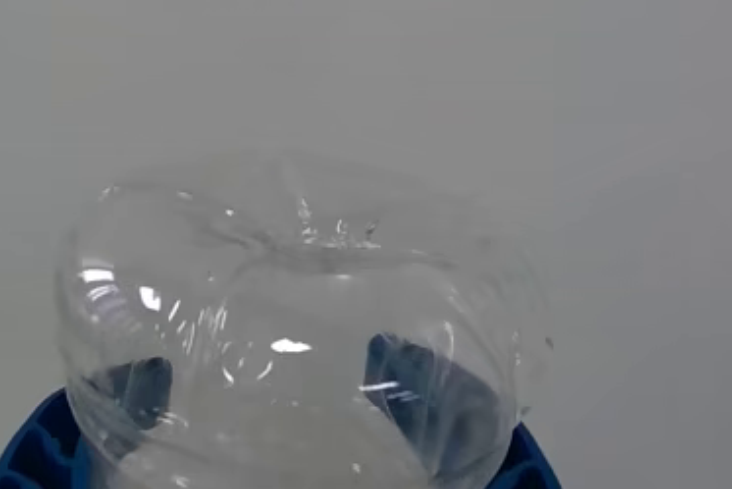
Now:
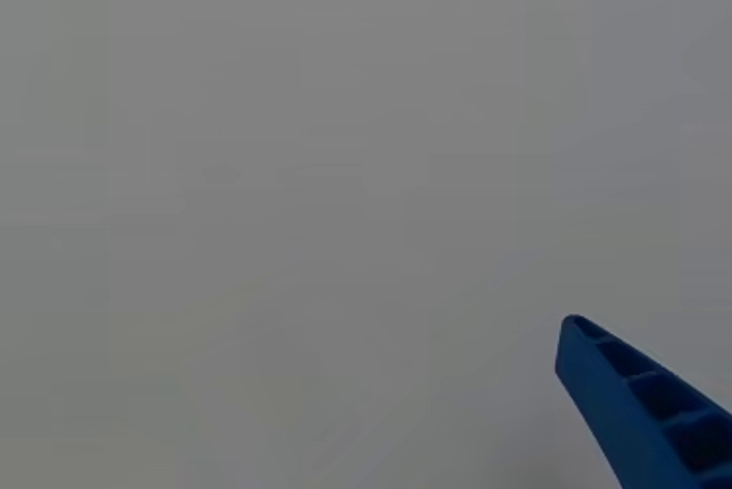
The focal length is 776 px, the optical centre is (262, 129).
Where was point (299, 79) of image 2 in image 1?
[358, 87]
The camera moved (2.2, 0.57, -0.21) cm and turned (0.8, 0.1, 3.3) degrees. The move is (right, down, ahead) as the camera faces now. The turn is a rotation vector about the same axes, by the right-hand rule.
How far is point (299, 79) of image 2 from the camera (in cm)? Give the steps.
In image 1: (358, 87)
Lens distortion: small
With the camera's turn undone = (358, 87) rotated by (-0.8, -0.1, -3.3) degrees = (354, 92)
Shift in x = 354 − 299 = 55 px
Pixels from centre = 354 − 262 = 92 px
Depth = (focal length × move right − pixels from centre × move ahead) / shift = (776 × 2.2 − 92 × (-0.21)) / 55 = (1707.2 − (-19.32)) / 55 = 1726.52 / 55 = 31.4 cm
